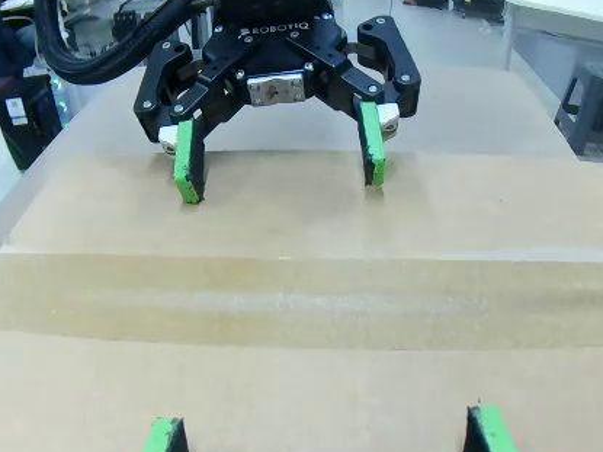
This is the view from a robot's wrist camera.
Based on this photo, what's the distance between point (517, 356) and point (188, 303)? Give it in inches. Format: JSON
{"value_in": 5.0}
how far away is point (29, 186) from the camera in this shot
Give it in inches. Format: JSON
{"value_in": 19.4}
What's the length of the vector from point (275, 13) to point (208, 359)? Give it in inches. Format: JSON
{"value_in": 8.0}
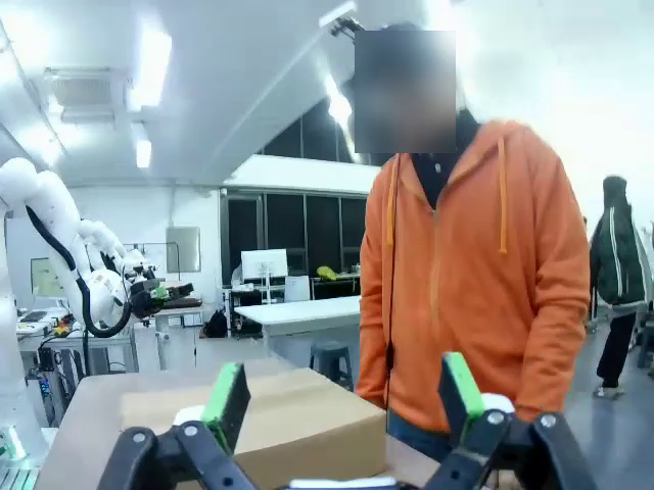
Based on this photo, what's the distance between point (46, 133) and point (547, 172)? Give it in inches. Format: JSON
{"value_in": 147.9}
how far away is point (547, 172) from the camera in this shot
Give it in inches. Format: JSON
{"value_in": 18.4}
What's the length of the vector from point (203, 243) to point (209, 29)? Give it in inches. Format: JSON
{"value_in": 140.5}
